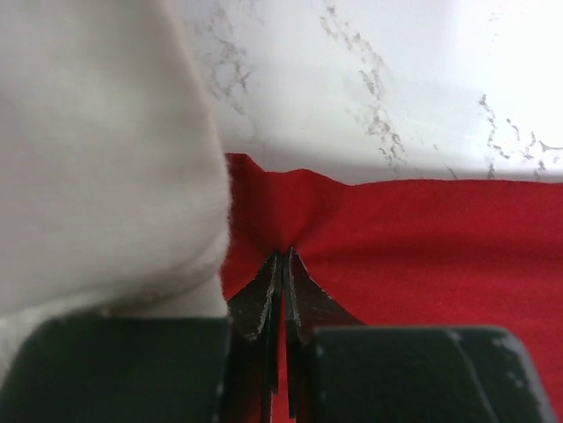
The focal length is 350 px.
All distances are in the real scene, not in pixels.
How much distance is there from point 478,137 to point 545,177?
0.042m

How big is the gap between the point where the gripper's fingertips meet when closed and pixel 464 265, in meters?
0.082

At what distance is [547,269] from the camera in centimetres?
15.8

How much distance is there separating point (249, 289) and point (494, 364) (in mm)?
73

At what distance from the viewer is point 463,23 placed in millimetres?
140

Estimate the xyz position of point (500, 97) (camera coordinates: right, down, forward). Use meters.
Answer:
(0.094, -0.051, 0.150)

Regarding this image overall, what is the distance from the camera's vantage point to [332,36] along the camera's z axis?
0.138 metres

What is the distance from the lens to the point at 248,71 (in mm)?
140

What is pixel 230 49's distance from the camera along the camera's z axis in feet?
0.450

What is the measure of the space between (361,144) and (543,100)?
83 mm

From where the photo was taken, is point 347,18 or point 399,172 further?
point 399,172

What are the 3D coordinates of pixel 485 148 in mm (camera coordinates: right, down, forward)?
(91, -30, 156)

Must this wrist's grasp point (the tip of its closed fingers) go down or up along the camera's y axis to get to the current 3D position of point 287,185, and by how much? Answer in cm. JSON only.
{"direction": "up", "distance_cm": 3.0}

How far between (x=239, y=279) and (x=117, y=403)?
124mm

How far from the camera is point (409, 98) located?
147mm

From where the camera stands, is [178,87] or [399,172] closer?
[178,87]

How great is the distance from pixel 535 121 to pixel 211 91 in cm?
14.4

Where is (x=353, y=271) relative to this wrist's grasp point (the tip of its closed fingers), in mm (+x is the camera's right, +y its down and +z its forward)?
(31, 7, 4)

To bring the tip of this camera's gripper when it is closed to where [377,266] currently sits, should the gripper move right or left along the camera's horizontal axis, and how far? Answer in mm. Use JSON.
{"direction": "right", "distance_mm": 42}

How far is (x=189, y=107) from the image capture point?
0.138m

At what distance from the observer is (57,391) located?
0.098 feet

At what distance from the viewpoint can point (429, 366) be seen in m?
0.031

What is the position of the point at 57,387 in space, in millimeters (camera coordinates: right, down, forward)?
(-20, 15, 30)

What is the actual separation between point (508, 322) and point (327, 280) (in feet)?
0.305

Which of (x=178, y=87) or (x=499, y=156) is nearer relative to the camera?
(x=178, y=87)
